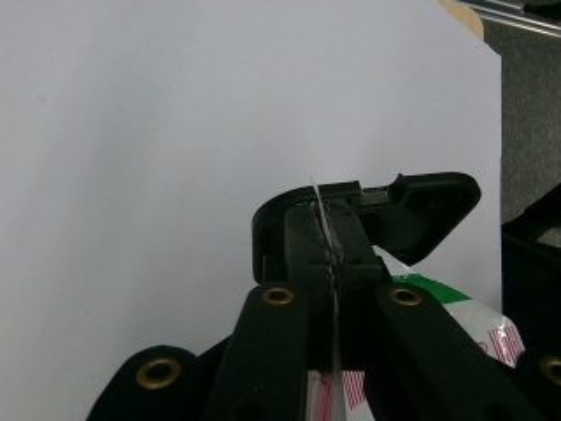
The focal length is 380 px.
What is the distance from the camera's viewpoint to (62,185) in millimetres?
260

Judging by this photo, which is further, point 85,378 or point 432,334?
point 85,378

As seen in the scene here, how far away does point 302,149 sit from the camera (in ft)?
0.925

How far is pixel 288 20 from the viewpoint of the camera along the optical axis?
0.309 metres

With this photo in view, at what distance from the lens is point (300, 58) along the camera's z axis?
0.301 m

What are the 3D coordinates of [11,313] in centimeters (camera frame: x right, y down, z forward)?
(-16.8, 6.4, 23.7)

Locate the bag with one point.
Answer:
[472, 321]

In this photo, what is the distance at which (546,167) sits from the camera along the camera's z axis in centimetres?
104.8

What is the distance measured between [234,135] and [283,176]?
0.047 meters

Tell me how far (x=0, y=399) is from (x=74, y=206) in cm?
12.2

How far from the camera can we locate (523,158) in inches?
41.16

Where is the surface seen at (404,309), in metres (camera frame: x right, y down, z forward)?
(0.022, 0.018, 0.068)

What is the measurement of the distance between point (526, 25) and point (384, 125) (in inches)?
47.62

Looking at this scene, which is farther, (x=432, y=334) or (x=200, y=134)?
(x=200, y=134)

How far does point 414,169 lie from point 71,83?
26.2cm

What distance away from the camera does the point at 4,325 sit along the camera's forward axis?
0.235 metres

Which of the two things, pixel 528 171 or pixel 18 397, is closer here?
pixel 18 397

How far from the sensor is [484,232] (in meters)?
0.277
